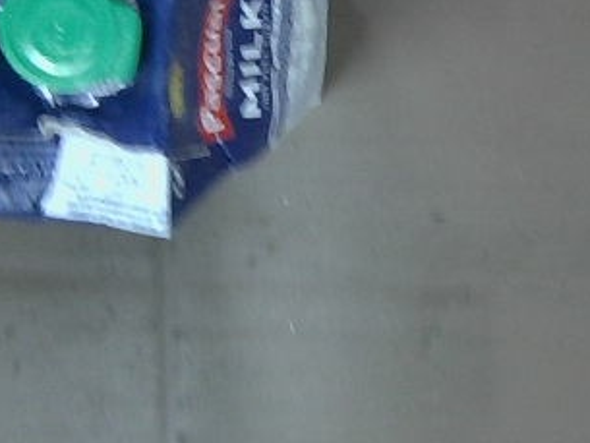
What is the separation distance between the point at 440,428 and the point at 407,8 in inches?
8.19

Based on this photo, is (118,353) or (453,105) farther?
(118,353)

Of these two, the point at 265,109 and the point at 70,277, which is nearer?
the point at 265,109

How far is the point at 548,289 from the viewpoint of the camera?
0.422m

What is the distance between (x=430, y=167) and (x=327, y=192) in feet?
0.163

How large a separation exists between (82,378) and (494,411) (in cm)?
20.6

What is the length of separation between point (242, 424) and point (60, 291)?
11.1 cm

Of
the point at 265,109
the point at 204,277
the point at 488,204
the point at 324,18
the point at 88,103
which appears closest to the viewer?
the point at 88,103

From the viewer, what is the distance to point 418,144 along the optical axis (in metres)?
0.412

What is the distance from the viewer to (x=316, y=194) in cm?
42.6

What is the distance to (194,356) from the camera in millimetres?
458

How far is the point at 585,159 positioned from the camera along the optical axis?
0.402m

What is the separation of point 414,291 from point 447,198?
0.049 meters

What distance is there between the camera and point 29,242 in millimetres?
453

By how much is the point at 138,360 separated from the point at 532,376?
7.69 inches

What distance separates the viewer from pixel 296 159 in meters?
0.422

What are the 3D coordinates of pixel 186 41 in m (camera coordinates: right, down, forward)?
(-0.025, -0.042, 0.215)

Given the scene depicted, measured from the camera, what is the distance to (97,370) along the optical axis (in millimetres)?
468

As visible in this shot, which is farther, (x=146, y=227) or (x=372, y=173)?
(x=372, y=173)

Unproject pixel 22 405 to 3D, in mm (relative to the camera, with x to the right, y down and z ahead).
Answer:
(-136, 92, 479)

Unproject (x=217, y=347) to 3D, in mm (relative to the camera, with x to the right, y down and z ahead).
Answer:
(-37, 62, 455)

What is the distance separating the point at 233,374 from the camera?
1.502 ft

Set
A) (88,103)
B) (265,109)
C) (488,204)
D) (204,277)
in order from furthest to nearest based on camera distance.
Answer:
(204,277), (488,204), (265,109), (88,103)
